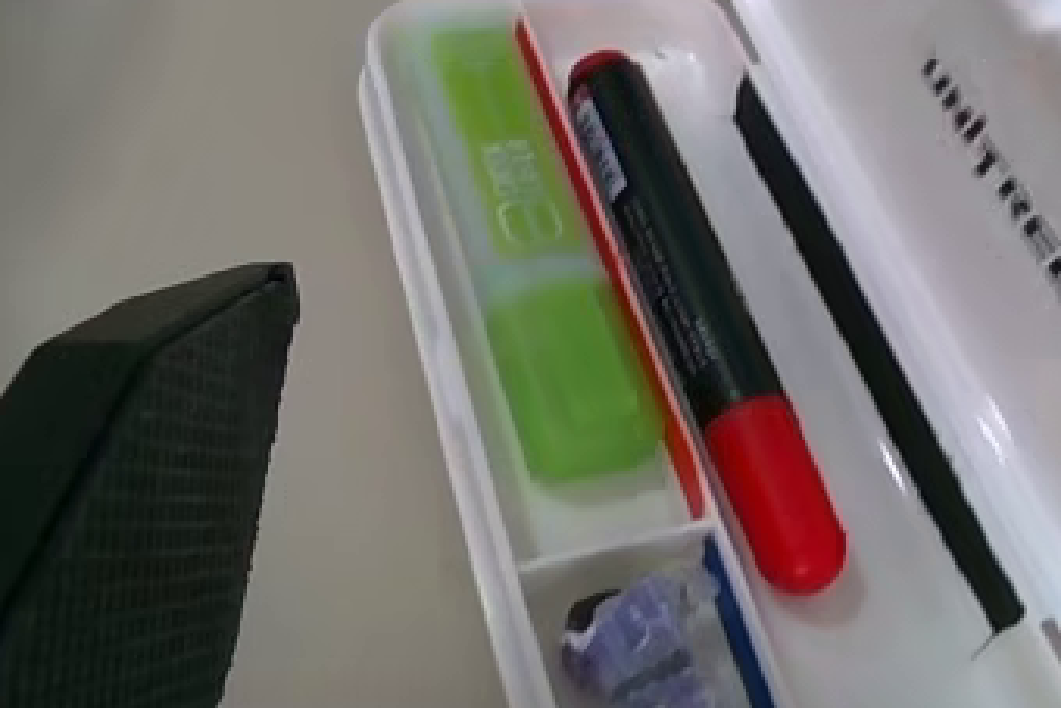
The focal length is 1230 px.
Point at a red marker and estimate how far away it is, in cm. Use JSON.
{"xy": [716, 350], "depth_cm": 23.9}
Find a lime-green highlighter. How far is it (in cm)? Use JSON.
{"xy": [578, 394], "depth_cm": 23.7}
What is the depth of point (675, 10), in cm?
30.8
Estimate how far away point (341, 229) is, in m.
0.27
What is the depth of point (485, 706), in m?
0.21
